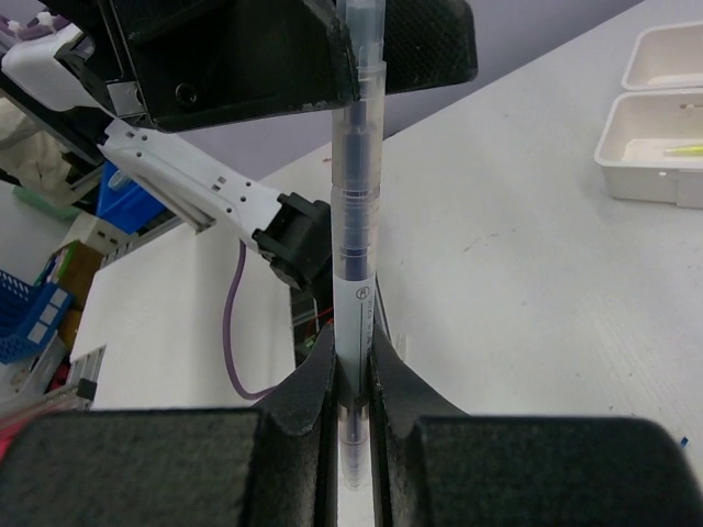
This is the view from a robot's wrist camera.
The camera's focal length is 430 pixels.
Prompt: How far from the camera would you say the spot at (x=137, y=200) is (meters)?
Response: 0.957 meters.

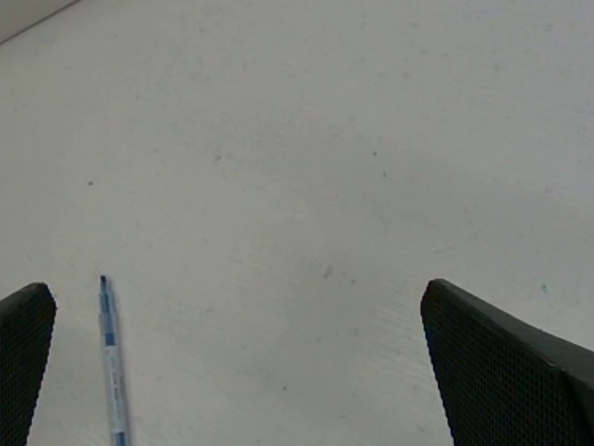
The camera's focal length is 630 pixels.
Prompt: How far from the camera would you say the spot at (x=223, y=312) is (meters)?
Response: 0.358 meters.

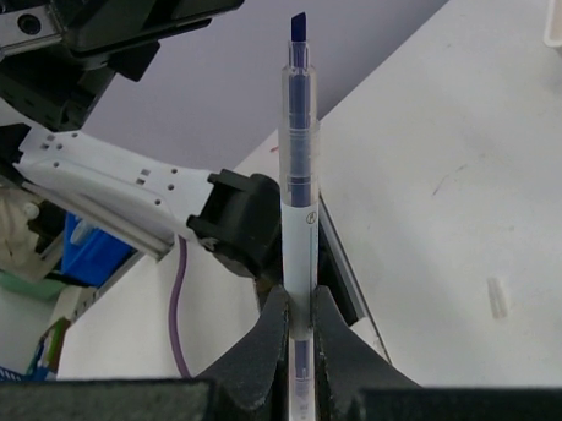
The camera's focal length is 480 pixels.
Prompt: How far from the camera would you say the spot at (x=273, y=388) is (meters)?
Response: 0.076 meters.

